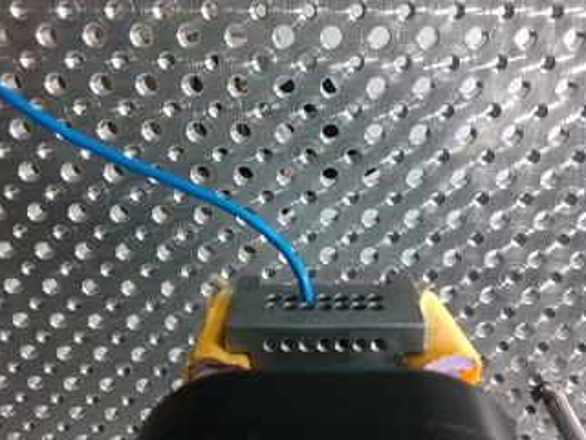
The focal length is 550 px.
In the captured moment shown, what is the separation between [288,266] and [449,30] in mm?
130

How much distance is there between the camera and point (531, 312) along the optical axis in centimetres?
27.2

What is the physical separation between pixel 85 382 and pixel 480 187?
23.2 centimetres

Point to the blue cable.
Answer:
(114, 154)

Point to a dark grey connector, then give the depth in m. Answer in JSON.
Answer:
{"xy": [325, 325], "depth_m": 0.115}

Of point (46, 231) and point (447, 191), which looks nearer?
point (447, 191)

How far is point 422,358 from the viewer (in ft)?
0.384

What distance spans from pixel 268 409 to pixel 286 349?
0.036 m

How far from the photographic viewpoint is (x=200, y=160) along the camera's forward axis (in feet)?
0.840

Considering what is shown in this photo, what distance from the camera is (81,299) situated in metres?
0.288

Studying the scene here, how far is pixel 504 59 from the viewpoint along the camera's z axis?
0.231 m

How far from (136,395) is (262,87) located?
0.183 metres

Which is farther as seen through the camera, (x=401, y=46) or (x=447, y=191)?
(x=447, y=191)

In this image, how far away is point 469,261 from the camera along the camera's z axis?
0.868 feet

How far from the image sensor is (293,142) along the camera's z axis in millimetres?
250

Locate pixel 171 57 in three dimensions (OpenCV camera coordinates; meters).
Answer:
(-0.052, -0.069, 0.242)

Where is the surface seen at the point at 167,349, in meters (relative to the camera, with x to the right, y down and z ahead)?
(-0.067, 0.069, 0.295)

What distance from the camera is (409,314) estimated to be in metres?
0.118
